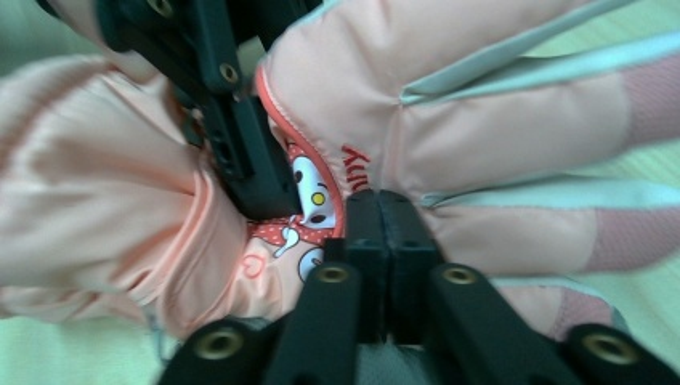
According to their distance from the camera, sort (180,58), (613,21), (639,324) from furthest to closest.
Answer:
(613,21) → (639,324) → (180,58)

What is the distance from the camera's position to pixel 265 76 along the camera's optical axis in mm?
99

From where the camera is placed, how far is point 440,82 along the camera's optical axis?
0.09 metres

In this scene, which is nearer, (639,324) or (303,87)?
(303,87)

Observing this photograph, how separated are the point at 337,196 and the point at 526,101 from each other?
2.27 inches

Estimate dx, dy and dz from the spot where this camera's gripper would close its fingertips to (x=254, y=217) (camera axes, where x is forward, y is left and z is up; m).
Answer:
(0.002, 0.037, -0.002)

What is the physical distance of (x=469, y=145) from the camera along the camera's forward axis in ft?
0.32

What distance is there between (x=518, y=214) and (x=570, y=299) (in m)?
0.03

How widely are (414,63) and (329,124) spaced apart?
0.092 feet

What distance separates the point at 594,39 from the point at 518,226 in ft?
0.53

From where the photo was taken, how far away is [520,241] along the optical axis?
9.7 cm

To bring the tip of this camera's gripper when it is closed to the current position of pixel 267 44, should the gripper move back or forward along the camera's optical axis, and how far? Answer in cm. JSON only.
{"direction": "forward", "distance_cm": 2.7}

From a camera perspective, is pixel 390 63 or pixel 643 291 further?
pixel 643 291

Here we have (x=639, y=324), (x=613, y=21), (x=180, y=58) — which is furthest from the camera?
(x=613, y=21)

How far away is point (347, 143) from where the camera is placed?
10.1 cm

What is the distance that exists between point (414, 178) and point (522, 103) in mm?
34

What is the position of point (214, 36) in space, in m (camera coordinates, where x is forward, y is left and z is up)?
(0.096, 0.035, 0.043)

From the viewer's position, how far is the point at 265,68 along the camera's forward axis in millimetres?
100

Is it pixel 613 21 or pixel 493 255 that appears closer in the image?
pixel 493 255

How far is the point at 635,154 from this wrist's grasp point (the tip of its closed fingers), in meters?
0.13

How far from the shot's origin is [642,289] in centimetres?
12.8

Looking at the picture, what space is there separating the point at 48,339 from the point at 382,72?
15.7 centimetres

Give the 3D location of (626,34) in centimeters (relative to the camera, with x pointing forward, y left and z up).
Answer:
(19.2, -15.9, 8.7)

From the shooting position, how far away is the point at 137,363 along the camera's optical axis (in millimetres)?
126

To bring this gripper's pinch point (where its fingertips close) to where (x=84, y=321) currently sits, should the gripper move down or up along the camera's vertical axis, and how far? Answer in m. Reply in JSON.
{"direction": "down", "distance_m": 0.044}

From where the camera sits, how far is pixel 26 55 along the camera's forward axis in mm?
218

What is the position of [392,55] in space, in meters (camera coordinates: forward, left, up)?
(0.092, -0.014, 0.036)
